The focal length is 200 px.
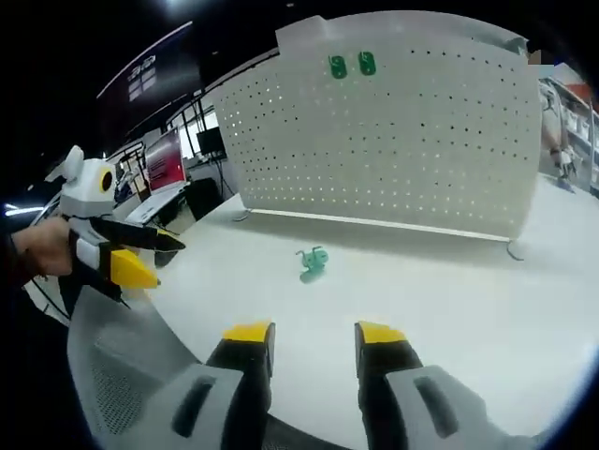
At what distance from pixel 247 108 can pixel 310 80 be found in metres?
0.17

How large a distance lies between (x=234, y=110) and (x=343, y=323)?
0.49m

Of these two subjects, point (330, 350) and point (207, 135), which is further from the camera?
point (207, 135)

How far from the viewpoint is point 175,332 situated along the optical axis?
0.24 metres

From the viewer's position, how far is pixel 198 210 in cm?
239.9

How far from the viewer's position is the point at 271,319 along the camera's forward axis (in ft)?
0.84

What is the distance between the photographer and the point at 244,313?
271 mm

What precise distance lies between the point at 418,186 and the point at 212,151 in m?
2.83

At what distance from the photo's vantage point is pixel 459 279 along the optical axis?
0.24 metres

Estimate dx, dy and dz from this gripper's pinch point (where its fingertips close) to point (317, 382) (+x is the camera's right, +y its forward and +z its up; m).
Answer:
(-0.005, 0.044, -0.112)

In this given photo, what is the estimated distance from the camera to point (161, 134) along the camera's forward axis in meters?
0.61

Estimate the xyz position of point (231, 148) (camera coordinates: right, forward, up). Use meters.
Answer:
(-0.213, 0.463, 0.217)

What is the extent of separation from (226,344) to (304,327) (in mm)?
185

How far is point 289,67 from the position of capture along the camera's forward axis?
278mm

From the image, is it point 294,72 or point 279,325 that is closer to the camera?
point 279,325

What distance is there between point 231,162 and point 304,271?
369mm

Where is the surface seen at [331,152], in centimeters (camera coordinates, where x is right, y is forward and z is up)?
(3.8, 35.5, 14.8)

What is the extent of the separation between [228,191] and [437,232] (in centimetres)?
251.0

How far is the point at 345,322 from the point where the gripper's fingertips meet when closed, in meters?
0.13

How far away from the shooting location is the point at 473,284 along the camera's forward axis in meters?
0.22

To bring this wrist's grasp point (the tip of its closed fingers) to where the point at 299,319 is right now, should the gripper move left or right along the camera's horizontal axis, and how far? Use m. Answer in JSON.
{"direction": "left", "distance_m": 0.028}

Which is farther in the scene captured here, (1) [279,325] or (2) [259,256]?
(2) [259,256]

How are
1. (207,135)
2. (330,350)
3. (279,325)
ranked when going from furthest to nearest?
(207,135), (279,325), (330,350)

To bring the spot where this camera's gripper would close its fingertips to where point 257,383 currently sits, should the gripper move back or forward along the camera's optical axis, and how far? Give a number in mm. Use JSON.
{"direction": "back", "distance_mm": 76}

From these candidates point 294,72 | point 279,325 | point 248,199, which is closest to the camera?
point 279,325

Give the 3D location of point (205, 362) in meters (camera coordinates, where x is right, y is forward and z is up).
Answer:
(-0.148, 0.199, -0.183)

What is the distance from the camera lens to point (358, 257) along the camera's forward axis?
332 millimetres
